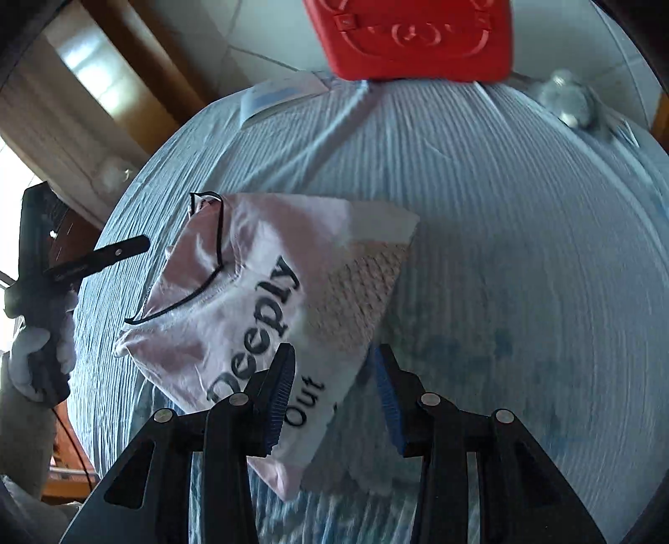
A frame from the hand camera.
Input: What's the straight distance from the spot at pixel 166,96 over to the garment seen at 250,293 (inches)? Number only.
Output: 38.1
Input: What's the straight distance from the spot at pixel 433,428 over to the spot at pixel 376,173 (inches)? Number only.
Output: 9.4
Input: What's the straight distance from the spot at pixel 192,404 over to the spot at pixel 397,416 (inches)? Number only.
Output: 7.1
Input: What's the straight distance from the spot at pixel 324,149 over to the spot at pixel 201,260 (inches)? Number only.
Output: 7.5
Input: how far away is the garment seen at 250,293 from the camera in this shot
Answer in inches. Number only.
Output: 7.5
Input: Would the spot at pixel 201,260 be farther from the viewpoint than the spot at pixel 324,149? Return a boolean.
Output: false
Input: How much distance separates the camera from the spot at pixel 397,416 (inches)? Number only.
Output: 2.9
